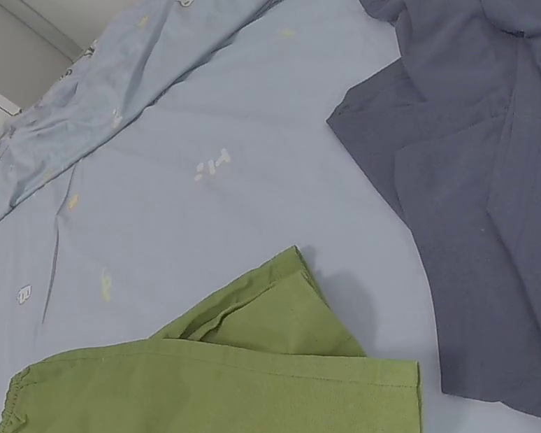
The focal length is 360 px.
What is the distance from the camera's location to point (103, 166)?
575mm

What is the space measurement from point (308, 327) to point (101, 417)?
0.21 meters

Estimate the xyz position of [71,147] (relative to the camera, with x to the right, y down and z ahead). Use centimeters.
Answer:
(-38.2, -14.9, 64.4)

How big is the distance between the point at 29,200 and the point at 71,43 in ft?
3.68

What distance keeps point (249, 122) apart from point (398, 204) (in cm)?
21.4

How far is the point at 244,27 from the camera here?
22.28 inches

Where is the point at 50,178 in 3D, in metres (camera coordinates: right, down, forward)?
(-0.456, -0.095, 0.675)

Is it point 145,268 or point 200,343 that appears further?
point 145,268

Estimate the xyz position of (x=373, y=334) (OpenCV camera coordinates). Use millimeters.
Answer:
(77, 81, 257)

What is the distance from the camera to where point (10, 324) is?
1.606 ft

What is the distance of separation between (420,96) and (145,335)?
353mm

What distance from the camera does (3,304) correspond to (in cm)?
53.7

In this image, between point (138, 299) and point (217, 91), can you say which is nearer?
point (138, 299)

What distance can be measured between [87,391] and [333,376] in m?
0.25

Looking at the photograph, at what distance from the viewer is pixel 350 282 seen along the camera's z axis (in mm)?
286

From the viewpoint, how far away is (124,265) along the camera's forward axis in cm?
42.0

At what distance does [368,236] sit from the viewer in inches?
11.84

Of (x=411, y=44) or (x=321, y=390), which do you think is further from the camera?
(x=411, y=44)

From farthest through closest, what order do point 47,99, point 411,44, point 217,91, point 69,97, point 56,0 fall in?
point 56,0 → point 47,99 → point 69,97 → point 217,91 → point 411,44

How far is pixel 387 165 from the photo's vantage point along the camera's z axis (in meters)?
0.32

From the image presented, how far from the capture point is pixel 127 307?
0.38 metres

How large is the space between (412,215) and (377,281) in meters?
0.06

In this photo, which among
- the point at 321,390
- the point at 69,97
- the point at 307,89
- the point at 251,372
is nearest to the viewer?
the point at 321,390
